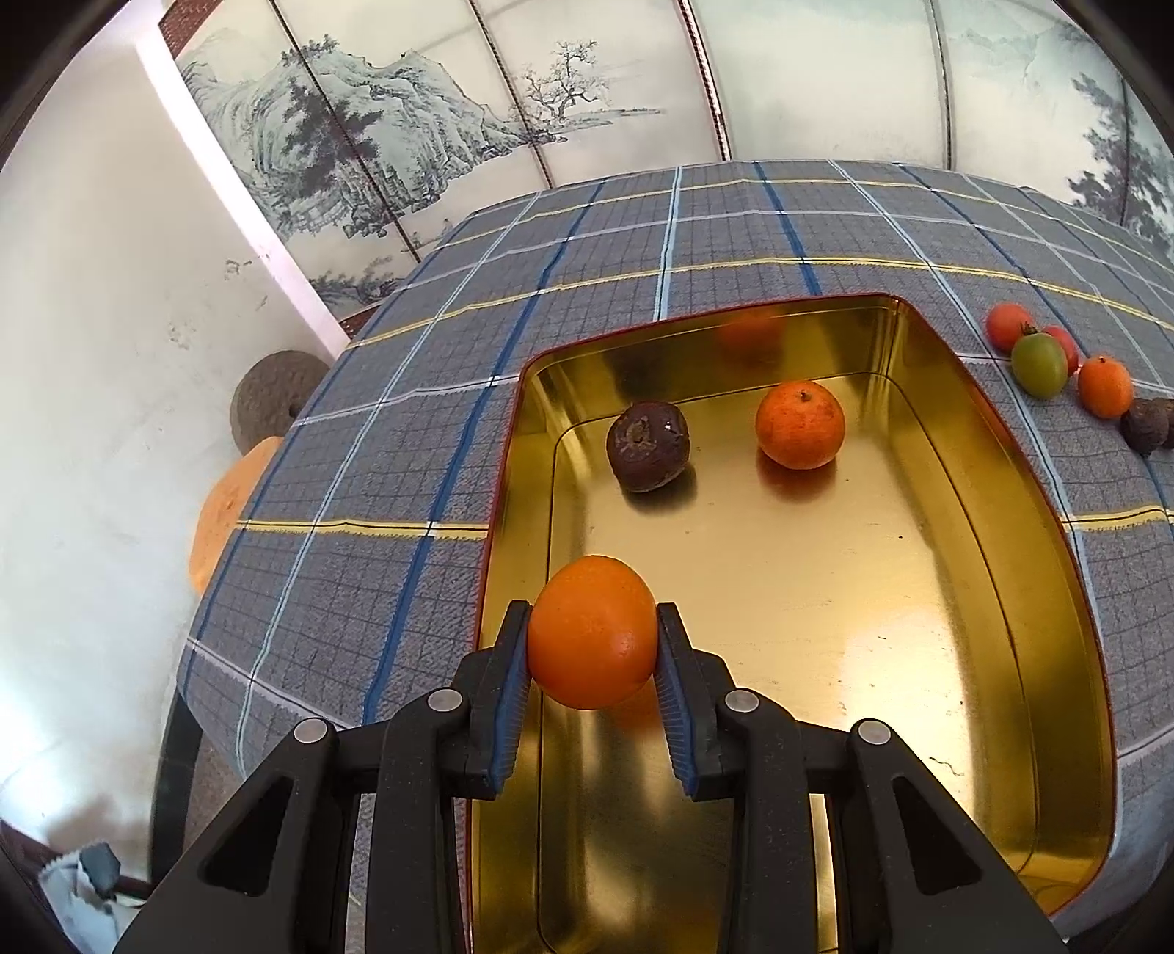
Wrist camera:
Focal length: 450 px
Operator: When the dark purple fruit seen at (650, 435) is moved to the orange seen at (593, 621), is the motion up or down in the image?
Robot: down
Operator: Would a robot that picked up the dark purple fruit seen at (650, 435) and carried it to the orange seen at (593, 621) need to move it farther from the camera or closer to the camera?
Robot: closer
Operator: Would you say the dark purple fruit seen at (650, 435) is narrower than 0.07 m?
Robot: Yes.
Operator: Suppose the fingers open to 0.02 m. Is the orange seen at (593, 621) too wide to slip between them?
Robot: Yes.
